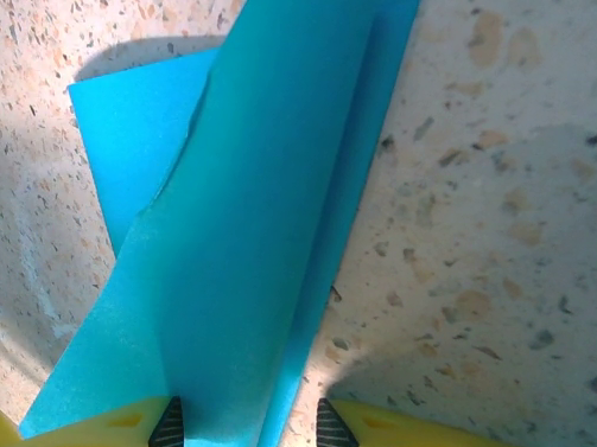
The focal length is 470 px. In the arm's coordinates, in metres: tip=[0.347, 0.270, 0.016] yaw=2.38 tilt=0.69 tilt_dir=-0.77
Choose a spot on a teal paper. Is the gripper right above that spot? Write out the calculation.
Teal paper: pixel (218, 283)
Going straight down, the gripper lands at: (253, 419)
Gap right in the picture ≈ 0.000 m
Gap up in the picture ≈ 0.035 m
Picture right, in the arm's axes = (cos(yaw), sin(yaw)) = (cos(2.38), sin(2.38)) = (-0.724, 0.690)
Picture up, in the arm's axes = (-sin(yaw), cos(yaw)) = (-0.690, -0.724)
Move = gap right × picture right + gap up × picture up = 0.000 × (-0.724, 0.690) + 0.035 × (-0.690, -0.724) = (-0.024, -0.025) m
New position = tip + move = (0.347, 0.270) + (-0.024, -0.025) = (0.323, 0.245) m
Length of the move = √((-0.024)² + (-0.025)²) = 0.035 m
Lined up (within 0.02 m)? 0.035 ≥ 0.02, so no
